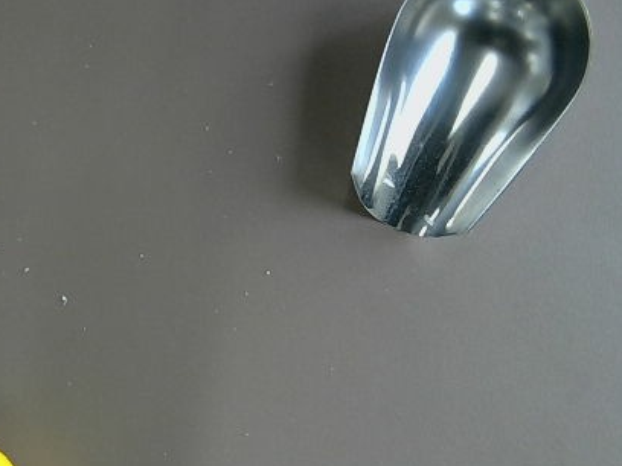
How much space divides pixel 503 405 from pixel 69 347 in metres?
0.234

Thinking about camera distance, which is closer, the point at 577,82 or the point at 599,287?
the point at 577,82

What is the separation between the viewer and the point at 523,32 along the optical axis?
36.3cm

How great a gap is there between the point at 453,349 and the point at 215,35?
0.707 feet

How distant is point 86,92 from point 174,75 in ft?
0.167

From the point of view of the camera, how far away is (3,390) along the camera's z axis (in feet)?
1.234

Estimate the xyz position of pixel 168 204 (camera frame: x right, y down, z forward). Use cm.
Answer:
(-7.9, -1.6, 38.4)

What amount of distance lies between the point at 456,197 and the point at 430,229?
0.021m

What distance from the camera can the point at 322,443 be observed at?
1.247 feet

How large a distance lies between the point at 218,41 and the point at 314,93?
0.203 feet

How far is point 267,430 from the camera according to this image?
14.94 inches

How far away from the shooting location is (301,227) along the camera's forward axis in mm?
386

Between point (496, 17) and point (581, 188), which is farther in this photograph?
point (581, 188)

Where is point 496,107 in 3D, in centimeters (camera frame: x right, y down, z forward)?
(9.4, -6.5, 36.8)

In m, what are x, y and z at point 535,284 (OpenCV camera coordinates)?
(0.119, 0.027, 0.388)

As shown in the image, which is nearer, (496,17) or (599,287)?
(496,17)

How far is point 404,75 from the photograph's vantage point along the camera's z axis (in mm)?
366

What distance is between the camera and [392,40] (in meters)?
0.356

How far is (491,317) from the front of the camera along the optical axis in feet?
1.268

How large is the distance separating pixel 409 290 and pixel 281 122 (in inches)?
4.52

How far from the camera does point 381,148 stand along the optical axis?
370 mm
